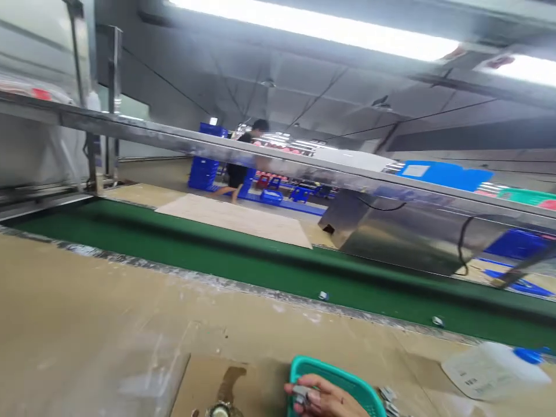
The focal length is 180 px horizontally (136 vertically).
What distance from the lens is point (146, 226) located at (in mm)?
661

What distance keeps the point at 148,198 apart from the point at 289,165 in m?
0.95

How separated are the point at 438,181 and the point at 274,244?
0.59m

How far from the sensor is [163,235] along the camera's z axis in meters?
0.63

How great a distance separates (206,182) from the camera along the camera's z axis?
10.819ft

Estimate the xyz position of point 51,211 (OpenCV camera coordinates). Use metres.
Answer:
(-0.928, 0.014, 0.575)

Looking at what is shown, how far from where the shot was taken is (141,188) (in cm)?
106.9

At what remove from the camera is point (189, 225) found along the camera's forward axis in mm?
780

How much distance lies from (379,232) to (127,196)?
4.558 ft

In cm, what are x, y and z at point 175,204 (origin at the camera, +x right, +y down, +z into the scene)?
(-58.1, -2.7, 95.6)

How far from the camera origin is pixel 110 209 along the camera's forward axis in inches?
28.22

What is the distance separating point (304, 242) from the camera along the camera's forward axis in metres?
0.98

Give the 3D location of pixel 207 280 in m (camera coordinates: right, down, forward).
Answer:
(-0.208, 0.282, 0.514)

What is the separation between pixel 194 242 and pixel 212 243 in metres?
0.07

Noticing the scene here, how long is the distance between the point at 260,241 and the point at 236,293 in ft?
1.10

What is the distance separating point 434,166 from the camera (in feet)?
2.04

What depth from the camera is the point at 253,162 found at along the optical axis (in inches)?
15.43

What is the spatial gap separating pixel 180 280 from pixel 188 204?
0.69 metres
